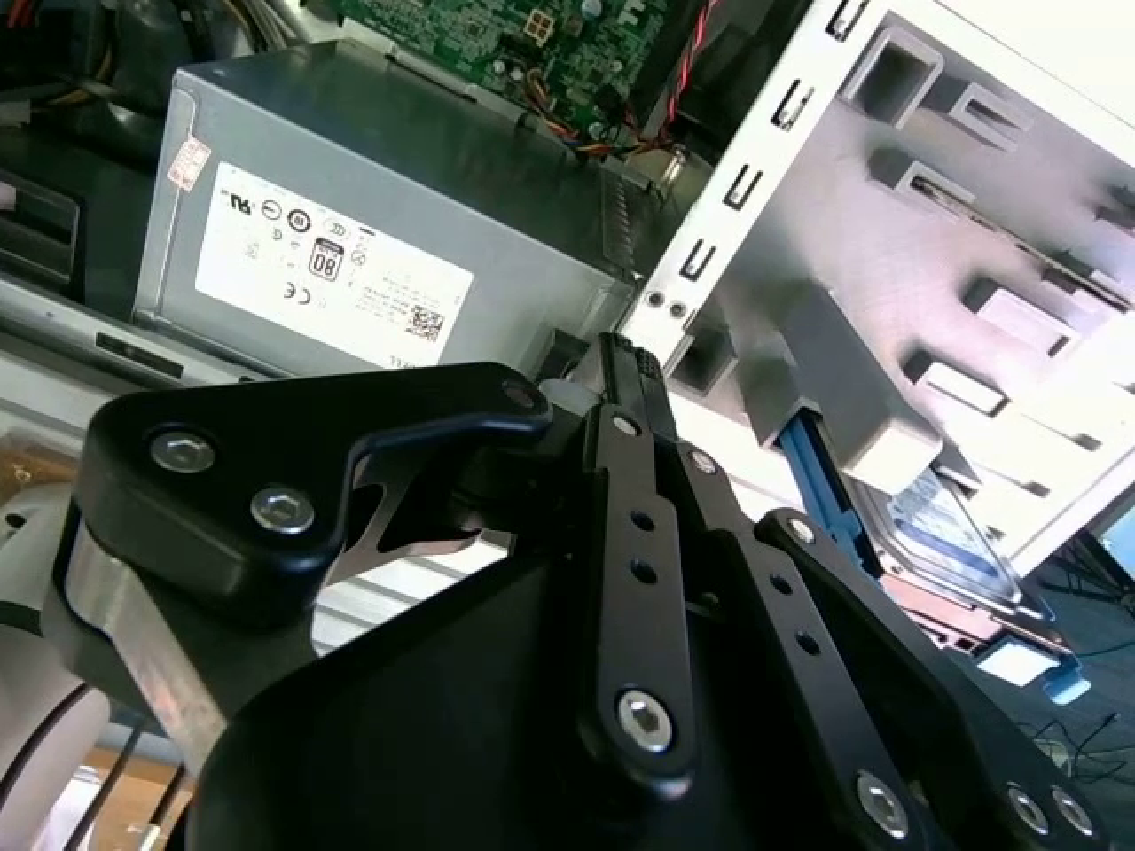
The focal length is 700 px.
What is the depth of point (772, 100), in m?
0.167
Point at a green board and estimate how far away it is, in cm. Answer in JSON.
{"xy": [600, 52], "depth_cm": 30.0}
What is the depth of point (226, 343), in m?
0.224
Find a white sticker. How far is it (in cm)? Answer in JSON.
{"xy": [286, 257], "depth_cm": 20.9}
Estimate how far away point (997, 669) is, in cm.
29.4
